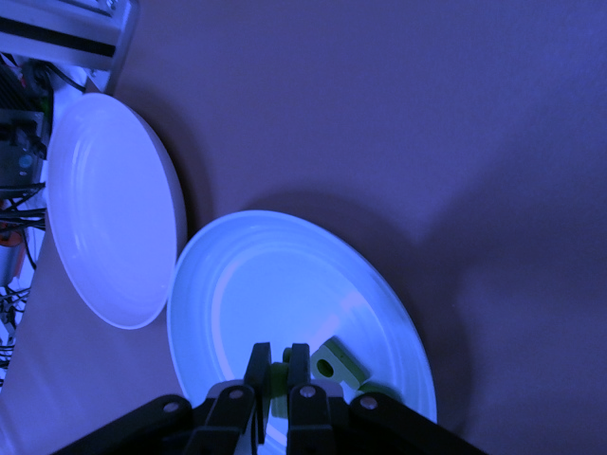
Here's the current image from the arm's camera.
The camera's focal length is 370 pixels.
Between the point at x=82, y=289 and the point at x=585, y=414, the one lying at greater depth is the point at x=82, y=289.
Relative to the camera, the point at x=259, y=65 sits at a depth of 22.6 centimetres.
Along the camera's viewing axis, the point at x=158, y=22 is 26.8 centimetres out.
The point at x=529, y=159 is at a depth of 15.8 centimetres.
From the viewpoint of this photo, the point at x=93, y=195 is 35.0 centimetres away.
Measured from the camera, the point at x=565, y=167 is 15.2 centimetres away.
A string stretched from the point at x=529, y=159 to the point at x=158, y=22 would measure 26.4 centimetres.
